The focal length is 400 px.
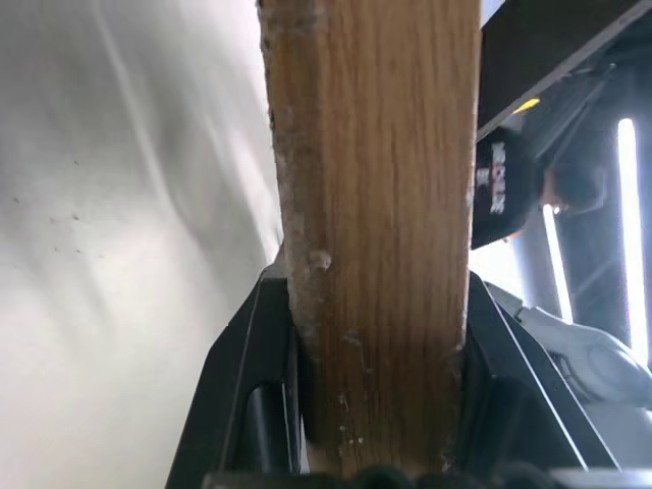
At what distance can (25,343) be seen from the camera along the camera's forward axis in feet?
0.400

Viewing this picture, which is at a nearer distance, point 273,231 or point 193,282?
point 193,282

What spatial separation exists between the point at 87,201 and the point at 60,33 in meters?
0.063

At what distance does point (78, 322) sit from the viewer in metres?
0.141

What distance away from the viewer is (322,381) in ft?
0.212

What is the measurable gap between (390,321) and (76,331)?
12.7cm

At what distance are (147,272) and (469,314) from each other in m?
0.152

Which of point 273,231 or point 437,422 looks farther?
point 273,231

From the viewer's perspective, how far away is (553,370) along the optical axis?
61 mm

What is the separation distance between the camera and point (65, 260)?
0.138 metres

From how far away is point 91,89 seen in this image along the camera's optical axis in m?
0.159

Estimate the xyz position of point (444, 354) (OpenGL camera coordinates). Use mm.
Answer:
(18, -17, -62)

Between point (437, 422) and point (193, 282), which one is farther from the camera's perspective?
point (193, 282)

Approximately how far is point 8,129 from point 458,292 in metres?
0.142

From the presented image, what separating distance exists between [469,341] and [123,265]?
147 mm

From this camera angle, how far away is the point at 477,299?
7.3 cm

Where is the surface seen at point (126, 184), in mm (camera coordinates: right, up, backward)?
(-87, 27, -174)

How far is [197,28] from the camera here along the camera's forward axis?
9.63 inches

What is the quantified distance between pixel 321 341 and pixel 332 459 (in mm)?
23

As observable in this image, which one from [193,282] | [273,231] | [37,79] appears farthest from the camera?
[273,231]

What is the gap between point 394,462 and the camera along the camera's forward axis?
6.8 centimetres

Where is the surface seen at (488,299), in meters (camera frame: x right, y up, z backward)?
(0.030, -0.010, -0.073)

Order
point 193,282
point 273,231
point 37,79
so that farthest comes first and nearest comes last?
point 273,231 > point 193,282 > point 37,79
